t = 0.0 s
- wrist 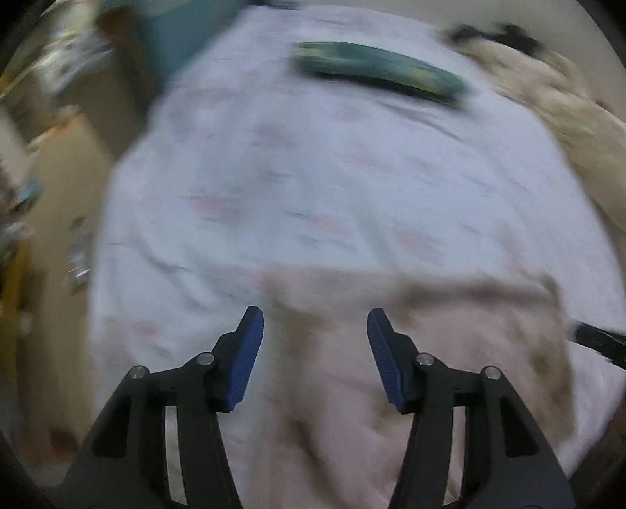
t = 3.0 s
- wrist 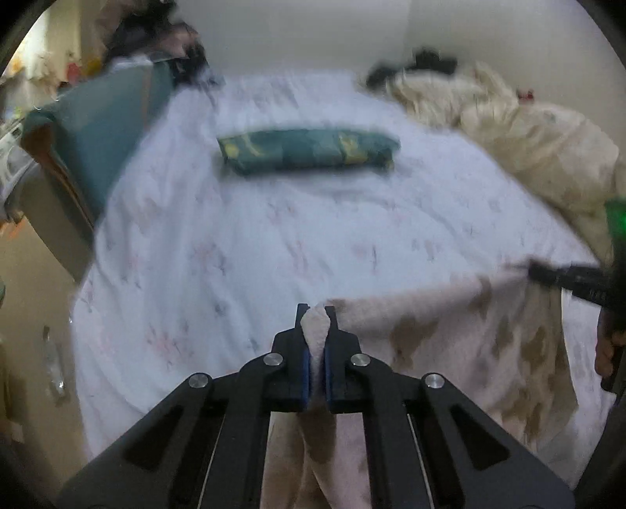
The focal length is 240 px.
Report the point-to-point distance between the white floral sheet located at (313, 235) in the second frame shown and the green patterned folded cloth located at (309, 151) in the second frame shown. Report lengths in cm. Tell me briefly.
It comes to 15.1 cm.

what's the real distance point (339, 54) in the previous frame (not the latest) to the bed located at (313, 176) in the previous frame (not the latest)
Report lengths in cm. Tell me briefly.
I'd say 24.3 cm.

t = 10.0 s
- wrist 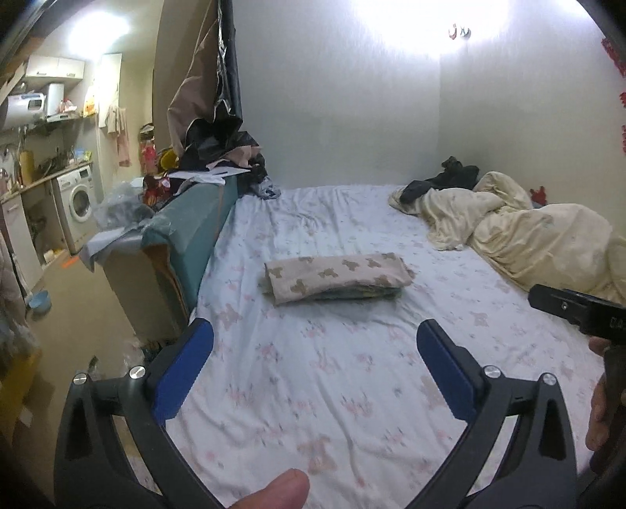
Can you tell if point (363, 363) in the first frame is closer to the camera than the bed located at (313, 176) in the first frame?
Yes

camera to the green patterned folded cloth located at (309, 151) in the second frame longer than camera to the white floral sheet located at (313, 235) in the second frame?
Yes

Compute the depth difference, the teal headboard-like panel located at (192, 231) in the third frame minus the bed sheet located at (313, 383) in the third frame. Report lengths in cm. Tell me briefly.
Approximately 13.7 cm.

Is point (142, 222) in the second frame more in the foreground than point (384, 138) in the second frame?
Yes

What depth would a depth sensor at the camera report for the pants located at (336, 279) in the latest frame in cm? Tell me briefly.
It's about 52.6 cm away.

